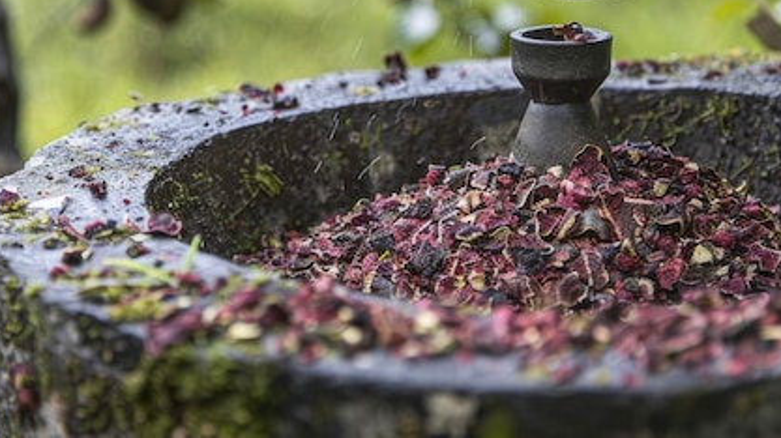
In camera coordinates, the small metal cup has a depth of 45 inches.
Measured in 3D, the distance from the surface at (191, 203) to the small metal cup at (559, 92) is 8 inches.
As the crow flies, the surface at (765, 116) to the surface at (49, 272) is 19 inches.
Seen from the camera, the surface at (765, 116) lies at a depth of 49 inches.
